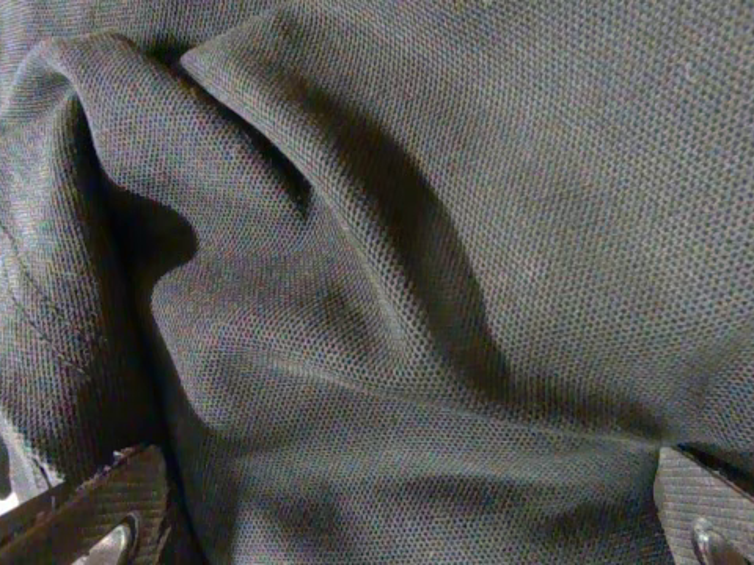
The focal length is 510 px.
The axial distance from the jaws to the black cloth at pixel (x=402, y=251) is 1.2 centimetres.
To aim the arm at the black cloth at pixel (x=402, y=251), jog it 0.4 centimetres to the left and 3.8 centimetres up.
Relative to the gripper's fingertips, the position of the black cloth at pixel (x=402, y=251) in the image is higher.
